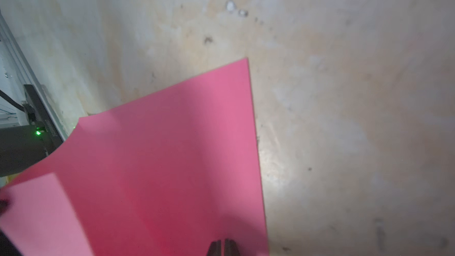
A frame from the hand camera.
Query: Please check if the fingers are aligned to the paper at (x=177, y=202) within 2 in. Write 1 for yes and 0 for no.
Result: 1
Query: how far till the fingertips are even with the paper at (x=177, y=202)
Tell me briefly.
Result: The paper at (x=177, y=202): 0.8 in.
